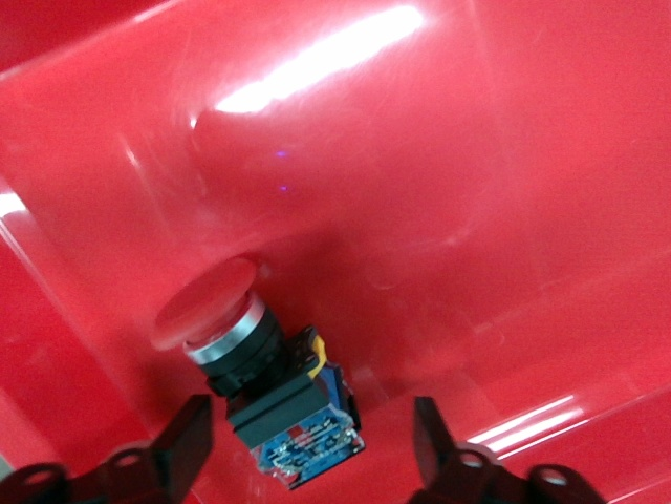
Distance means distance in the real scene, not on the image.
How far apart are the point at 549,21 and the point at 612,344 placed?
0.130m

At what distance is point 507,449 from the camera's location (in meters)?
0.180

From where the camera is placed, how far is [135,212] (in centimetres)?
13.7

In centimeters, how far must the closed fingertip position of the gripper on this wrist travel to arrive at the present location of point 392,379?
3.5

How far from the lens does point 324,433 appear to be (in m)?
0.135

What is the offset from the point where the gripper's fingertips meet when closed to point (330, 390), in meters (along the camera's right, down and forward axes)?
(0.008, -0.017, -0.028)

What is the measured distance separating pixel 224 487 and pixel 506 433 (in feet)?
0.409

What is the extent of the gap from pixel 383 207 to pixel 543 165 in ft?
0.199

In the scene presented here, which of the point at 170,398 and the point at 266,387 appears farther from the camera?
the point at 170,398

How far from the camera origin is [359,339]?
159 mm

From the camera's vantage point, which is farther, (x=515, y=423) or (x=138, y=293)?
(x=515, y=423)

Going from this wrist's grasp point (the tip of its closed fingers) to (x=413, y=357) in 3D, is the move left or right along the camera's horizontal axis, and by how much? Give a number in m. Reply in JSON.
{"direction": "right", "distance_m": 0.040}

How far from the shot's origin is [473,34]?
0.433 feet

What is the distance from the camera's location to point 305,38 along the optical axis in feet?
0.418

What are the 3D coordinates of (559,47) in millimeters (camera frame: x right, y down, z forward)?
(74, -70, 136)

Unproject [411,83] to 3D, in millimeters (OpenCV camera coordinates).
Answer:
(24, -57, 134)

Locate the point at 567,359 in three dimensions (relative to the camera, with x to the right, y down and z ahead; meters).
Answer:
(0.097, 0.044, 0.171)

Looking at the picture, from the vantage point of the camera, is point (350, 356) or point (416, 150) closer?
point (416, 150)

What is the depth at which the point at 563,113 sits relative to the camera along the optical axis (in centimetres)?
14.2

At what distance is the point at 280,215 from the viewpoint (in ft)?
0.467

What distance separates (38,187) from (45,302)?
39 mm

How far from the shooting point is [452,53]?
13.3 centimetres

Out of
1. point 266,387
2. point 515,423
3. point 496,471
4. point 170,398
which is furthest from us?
point 515,423

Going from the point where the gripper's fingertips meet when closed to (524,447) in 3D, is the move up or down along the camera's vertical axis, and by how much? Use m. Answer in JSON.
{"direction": "down", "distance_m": 0.023}

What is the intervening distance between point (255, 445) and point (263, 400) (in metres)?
0.017

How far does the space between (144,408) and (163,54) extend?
0.128m

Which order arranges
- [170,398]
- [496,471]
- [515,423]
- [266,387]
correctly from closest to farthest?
[496,471] → [266,387] → [170,398] → [515,423]
